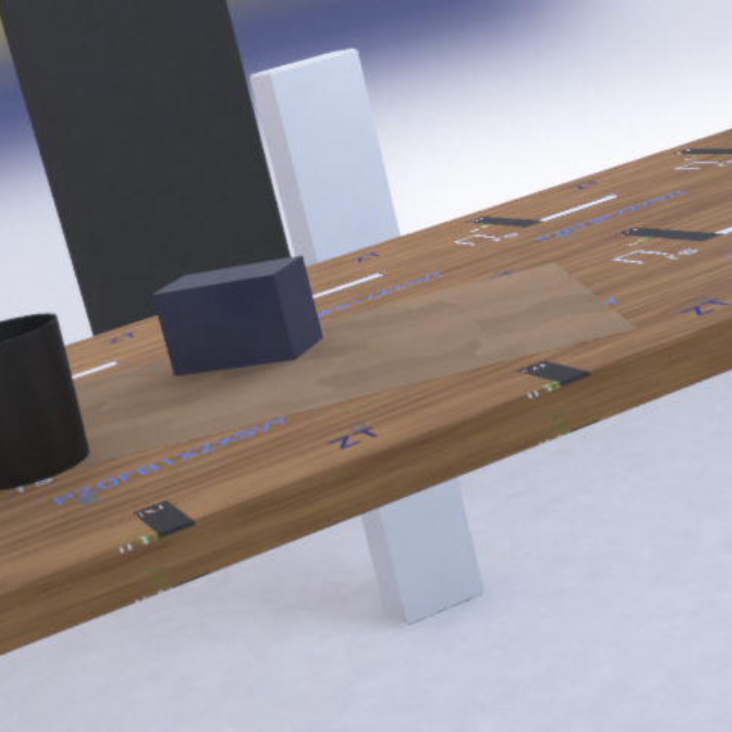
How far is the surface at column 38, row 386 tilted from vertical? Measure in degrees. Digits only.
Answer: 3
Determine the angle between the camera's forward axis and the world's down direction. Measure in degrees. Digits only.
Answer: 76
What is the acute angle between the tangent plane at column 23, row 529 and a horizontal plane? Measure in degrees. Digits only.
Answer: 0
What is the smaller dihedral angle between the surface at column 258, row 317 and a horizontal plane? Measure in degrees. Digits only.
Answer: 90
